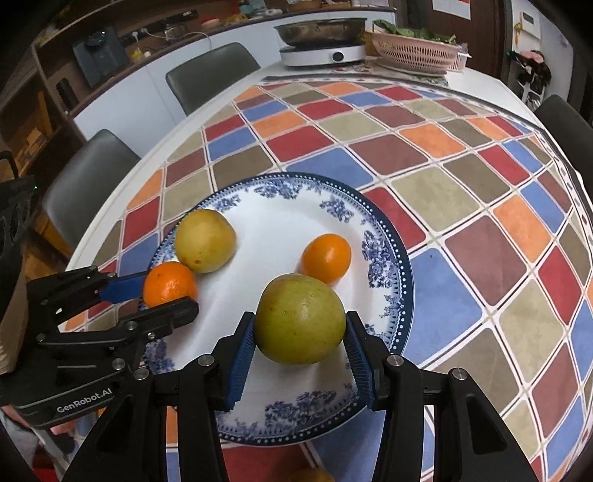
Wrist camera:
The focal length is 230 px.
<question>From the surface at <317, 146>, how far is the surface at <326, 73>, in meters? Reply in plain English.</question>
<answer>That's roughly 0.350 m.</answer>
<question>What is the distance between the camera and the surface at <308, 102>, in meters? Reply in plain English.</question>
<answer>Around 0.319 m.</answer>
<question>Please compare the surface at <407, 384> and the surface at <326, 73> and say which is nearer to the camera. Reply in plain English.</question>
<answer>The surface at <407, 384> is closer.</answer>
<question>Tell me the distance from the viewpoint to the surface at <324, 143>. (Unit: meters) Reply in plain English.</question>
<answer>Estimated at 0.243 m.</answer>
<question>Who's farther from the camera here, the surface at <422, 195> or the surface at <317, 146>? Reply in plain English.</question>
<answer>The surface at <317, 146> is further.</answer>
